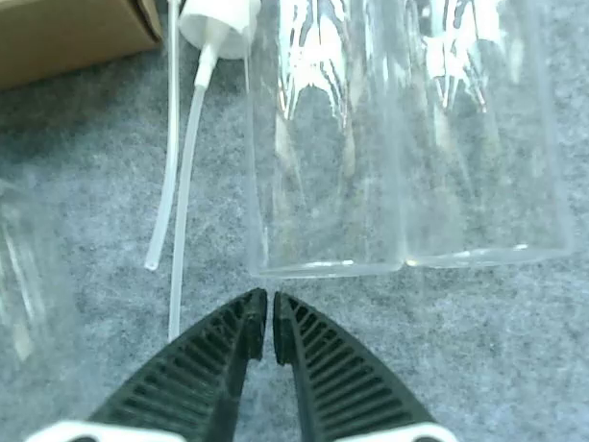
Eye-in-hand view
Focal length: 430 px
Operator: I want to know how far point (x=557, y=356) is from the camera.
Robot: 13.2 centimetres
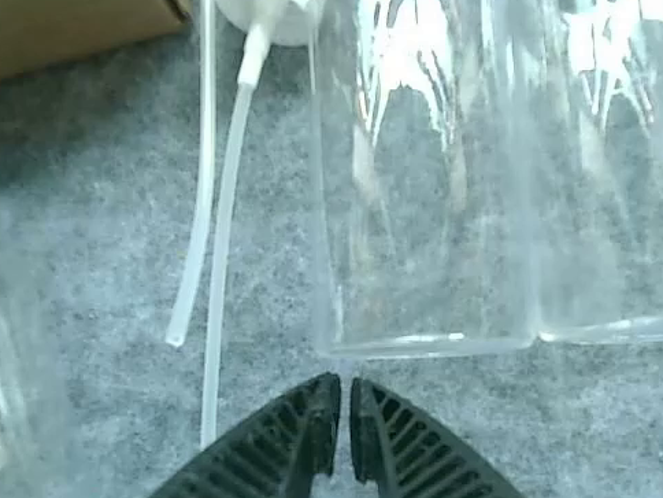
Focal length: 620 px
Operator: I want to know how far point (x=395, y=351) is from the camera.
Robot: 13.6 centimetres
